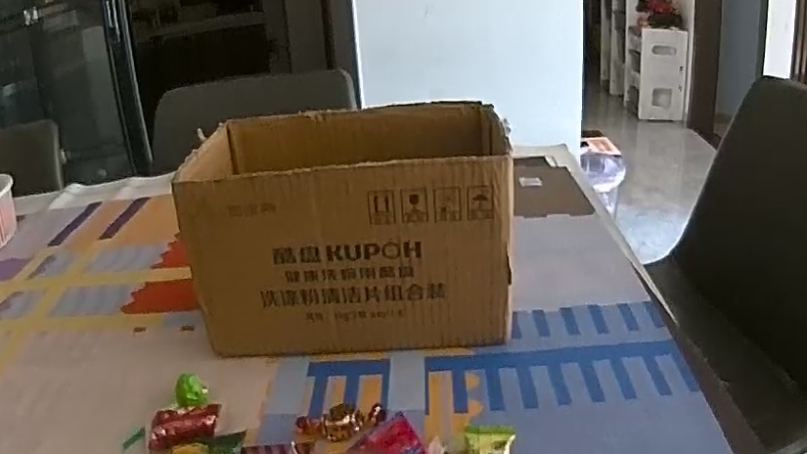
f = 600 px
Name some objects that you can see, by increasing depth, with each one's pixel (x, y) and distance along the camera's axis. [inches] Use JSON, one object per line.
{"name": "red wrapped candy", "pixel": [168, 428], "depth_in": 14.3}
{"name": "brown cardboard box", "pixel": [381, 228], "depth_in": 15.5}
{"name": "green lollipop", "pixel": [191, 391], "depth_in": 15.5}
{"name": "black chair", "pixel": [185, 114], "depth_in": 37.2}

